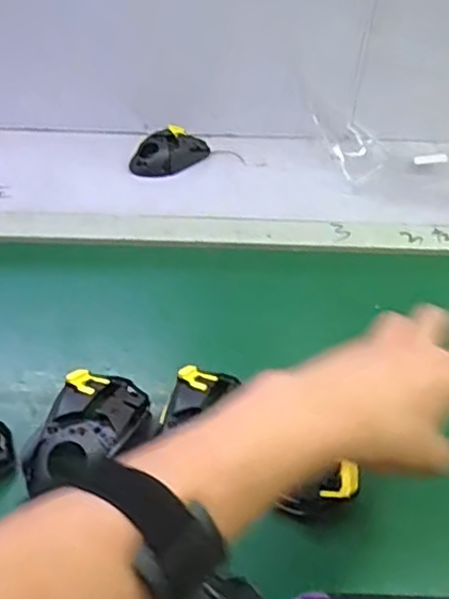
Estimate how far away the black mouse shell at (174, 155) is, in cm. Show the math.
Endpoints: (131, 173), (200, 138)
Real size ≈ 10.0 cm
Apparent size = √((200 − 131)² + (173 − 138)²) = 77 px
Focal length ≈ 640 px
Distance = focal length × real size ÷ apparent size = 640 × 10.0 ÷ 77 = 83.1 cm
